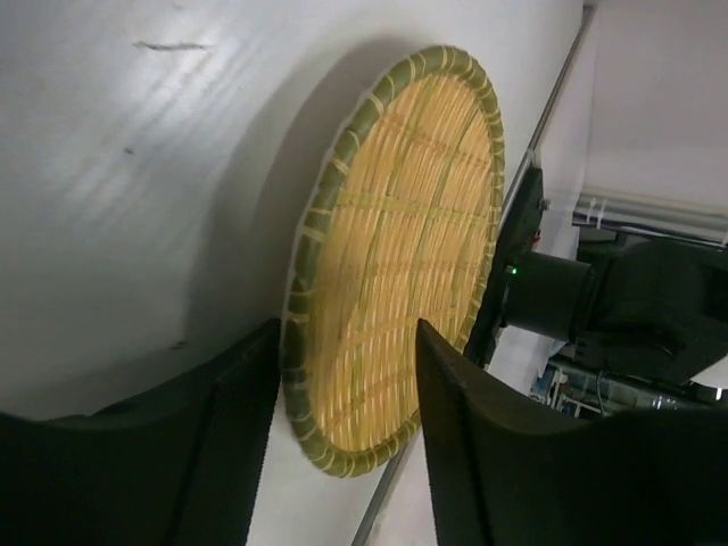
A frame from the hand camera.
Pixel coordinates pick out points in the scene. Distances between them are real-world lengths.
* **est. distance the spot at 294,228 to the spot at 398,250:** 63 mm
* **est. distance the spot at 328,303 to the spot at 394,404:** 89 mm
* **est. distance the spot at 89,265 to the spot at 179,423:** 46 mm
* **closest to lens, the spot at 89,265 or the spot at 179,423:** the spot at 179,423
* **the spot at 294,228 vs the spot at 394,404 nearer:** the spot at 294,228
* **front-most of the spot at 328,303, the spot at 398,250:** the spot at 328,303
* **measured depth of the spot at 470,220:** 241 mm
